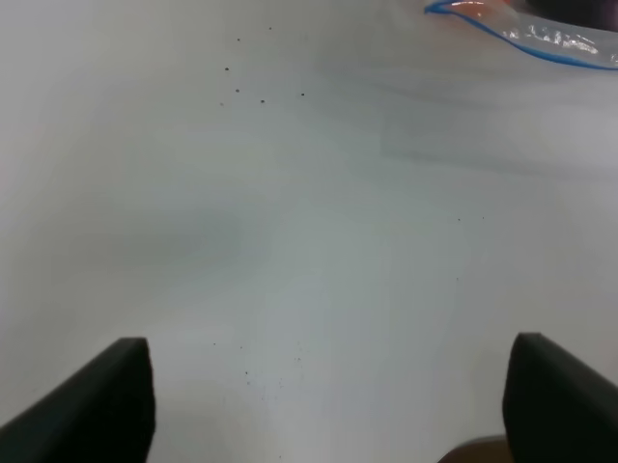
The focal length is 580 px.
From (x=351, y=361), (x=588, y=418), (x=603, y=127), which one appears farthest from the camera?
(x=603, y=127)

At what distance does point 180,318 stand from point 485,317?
0.636ft

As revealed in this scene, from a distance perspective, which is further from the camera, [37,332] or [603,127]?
[603,127]

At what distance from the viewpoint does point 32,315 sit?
14.48 inches

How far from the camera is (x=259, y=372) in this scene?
1.152 feet

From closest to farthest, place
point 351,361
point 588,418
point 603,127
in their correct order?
point 588,418 < point 351,361 < point 603,127

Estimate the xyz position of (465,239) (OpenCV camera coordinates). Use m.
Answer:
(0.106, 0.003, 0.412)

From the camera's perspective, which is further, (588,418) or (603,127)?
(603,127)

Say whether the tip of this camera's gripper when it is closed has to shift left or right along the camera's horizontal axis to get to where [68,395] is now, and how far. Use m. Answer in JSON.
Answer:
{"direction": "left", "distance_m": 0.043}

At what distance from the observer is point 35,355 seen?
1.160ft

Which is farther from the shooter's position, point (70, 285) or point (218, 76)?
point (218, 76)

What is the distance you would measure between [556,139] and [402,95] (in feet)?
0.423

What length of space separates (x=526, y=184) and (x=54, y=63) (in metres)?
0.399

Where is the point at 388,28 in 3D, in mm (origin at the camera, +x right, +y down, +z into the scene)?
(69, -192, 546)

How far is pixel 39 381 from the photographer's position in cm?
34.5

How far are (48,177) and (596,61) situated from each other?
1.531ft

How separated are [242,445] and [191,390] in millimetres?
45

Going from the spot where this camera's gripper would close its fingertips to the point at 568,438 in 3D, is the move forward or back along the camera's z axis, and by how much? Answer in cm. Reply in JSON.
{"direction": "back", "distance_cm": 2.6}

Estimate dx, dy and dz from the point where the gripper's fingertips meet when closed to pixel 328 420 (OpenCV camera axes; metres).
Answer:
(0.005, 0.076, 0.212)

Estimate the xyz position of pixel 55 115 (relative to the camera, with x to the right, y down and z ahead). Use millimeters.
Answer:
(-204, -94, 465)

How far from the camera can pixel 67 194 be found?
16.56 inches

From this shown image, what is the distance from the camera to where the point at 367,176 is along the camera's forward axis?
1.459 ft

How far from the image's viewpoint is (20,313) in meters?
0.368

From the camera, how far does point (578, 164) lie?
0.456 m

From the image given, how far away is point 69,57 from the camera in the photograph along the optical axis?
506 millimetres

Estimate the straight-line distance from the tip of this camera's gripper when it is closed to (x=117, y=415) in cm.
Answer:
4.3

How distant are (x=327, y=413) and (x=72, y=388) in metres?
0.257
